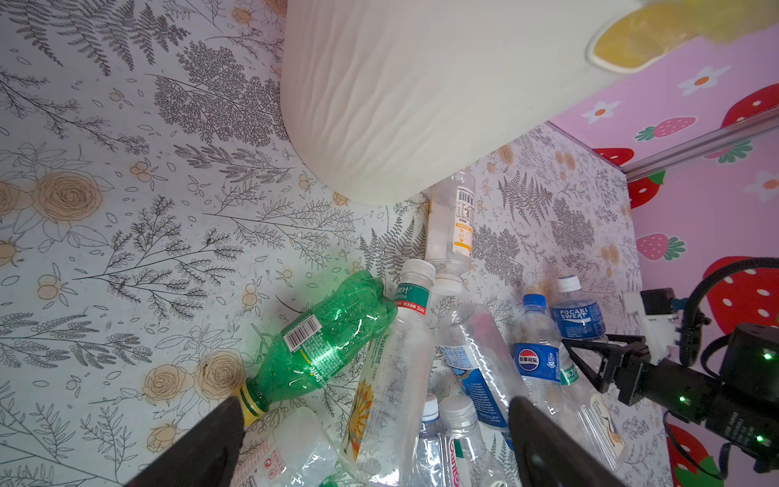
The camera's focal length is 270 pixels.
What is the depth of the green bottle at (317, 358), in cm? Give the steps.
Actual size ≈ 5.8 cm
Opposite edges: (289, 324), (333, 377)
Size in pixels = √((333 − 289)² + (377 − 324)²) = 69 px
Distance from the camera = focal length × actual size ÷ size in pixels = 270 × 5.8 ÷ 69 = 22.7 cm
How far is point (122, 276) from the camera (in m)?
0.228
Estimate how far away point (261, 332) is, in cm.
26.8
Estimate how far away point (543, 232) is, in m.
0.509
